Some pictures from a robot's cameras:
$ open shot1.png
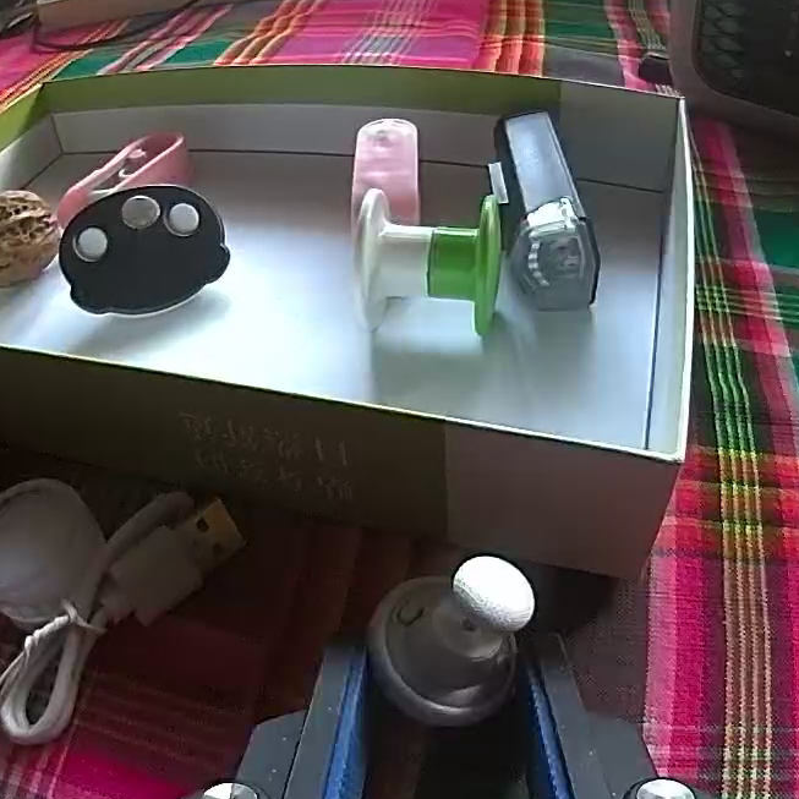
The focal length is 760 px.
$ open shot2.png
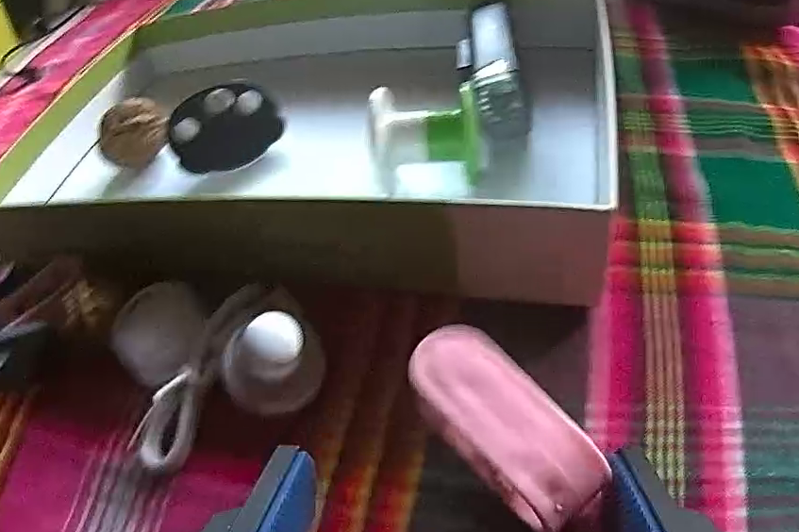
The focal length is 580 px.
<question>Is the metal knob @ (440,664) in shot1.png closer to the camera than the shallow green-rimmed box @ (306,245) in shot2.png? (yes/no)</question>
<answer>Yes.</answer>
